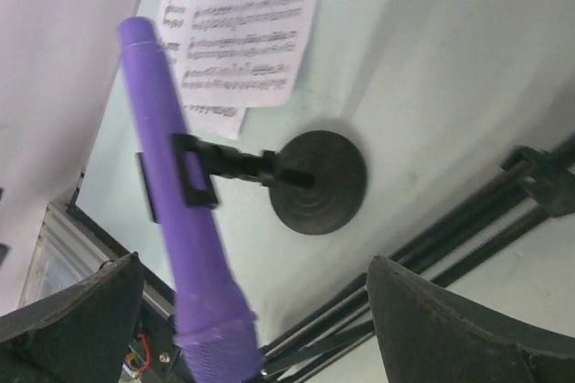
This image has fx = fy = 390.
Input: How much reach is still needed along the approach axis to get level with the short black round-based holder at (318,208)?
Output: 0.180 metres ahead.
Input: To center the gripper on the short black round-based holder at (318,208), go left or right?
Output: My answer: right.
